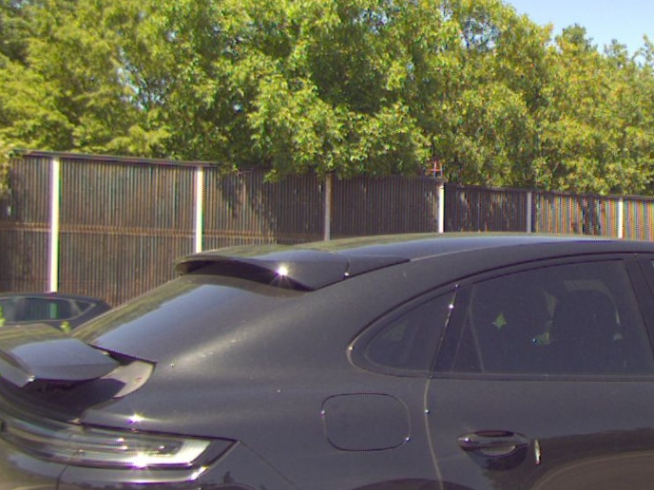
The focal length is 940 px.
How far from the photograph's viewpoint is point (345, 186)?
99.2 ft

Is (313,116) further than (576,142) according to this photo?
No

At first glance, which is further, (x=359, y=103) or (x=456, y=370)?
(x=359, y=103)

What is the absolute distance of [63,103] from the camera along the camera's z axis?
30708mm

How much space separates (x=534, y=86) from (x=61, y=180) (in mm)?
17342

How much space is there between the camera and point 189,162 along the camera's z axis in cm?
2878

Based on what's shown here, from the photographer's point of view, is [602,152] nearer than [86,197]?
No

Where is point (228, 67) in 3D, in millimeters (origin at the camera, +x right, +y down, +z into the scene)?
(-2831, -5072, 28879)

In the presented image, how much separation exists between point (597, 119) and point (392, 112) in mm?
9732

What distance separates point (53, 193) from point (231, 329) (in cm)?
2618

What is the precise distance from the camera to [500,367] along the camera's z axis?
339cm

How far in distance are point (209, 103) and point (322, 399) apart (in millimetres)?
27463

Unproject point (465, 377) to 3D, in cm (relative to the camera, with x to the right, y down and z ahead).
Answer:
(45, 41, 299)

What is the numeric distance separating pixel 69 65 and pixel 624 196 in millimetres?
20156

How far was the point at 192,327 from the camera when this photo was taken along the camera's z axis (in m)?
4.06

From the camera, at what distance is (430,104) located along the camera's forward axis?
33.8 metres

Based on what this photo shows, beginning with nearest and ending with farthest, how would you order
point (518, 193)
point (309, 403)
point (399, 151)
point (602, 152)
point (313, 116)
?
1. point (309, 403)
2. point (313, 116)
3. point (399, 151)
4. point (518, 193)
5. point (602, 152)

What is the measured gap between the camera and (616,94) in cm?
3653

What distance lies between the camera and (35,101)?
101 feet

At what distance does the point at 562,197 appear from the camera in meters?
34.3

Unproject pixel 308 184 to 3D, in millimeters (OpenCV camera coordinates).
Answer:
(-510, -1809, 29932)

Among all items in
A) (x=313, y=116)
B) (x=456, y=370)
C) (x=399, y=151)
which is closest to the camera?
(x=456, y=370)

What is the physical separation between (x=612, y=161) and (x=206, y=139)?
1556cm
